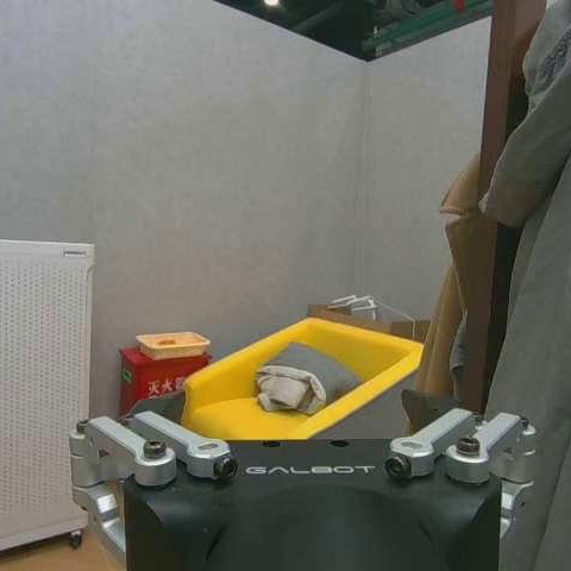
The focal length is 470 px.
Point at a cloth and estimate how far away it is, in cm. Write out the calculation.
Position in the image: (301, 380)
Edge pixels: (267, 409), (332, 358)
Span in pixels = √((332 − 267)² + (409 − 358)²) = 83 px
Physical span ≈ 35.1 cm
Depth = focal length × physical span ÷ span in pixels = 470 × 35.1 ÷ 83 = 198.8 cm
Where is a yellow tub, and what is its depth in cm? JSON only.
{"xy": [223, 409], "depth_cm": 193.5}
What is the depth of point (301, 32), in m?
5.21
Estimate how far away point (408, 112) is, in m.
2.51
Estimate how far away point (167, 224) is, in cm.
214.8
